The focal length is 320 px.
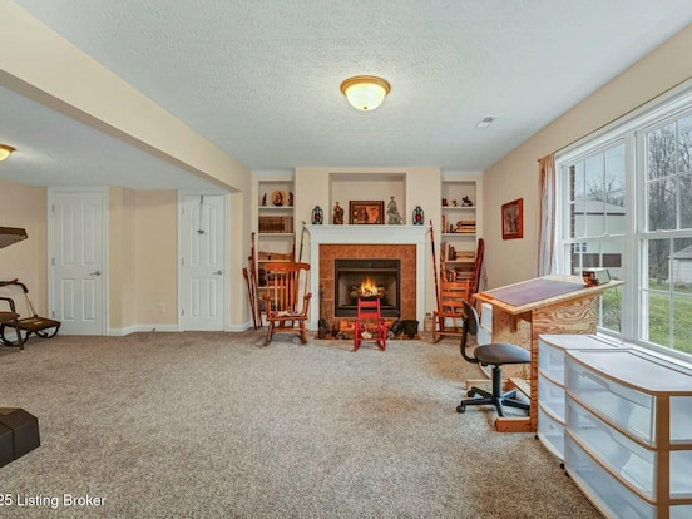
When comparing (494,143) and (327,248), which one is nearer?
(494,143)

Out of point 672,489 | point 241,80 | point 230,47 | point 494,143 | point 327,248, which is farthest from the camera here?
point 327,248

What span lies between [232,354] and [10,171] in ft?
12.0

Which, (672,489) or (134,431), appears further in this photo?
(134,431)

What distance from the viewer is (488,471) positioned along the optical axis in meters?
1.68

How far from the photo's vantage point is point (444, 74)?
2267 millimetres

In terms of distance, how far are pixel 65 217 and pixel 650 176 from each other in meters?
6.99

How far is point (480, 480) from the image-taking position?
1609 mm

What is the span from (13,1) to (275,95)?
1.44 metres

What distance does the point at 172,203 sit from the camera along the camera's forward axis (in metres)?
5.13

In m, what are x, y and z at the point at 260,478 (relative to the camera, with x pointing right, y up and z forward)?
(-0.43, -1.12, 1.70)

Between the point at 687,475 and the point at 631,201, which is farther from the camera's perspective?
the point at 631,201

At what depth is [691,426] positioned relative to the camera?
1.17 meters

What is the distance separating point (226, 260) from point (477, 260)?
3835 millimetres

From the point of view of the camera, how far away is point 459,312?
14.2 ft

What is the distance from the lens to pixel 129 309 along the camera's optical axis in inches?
202

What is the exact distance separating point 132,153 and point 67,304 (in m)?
3.08

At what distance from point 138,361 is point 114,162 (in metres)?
2.28

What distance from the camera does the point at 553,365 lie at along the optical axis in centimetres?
195

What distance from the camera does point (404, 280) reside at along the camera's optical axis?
4.89 metres

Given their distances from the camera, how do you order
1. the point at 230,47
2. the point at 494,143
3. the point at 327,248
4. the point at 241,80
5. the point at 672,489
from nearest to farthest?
the point at 672,489
the point at 230,47
the point at 241,80
the point at 494,143
the point at 327,248

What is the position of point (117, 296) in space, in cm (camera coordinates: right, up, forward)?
(-337, -54, 503)

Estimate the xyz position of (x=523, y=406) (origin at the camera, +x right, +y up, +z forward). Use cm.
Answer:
(129, -106, 225)
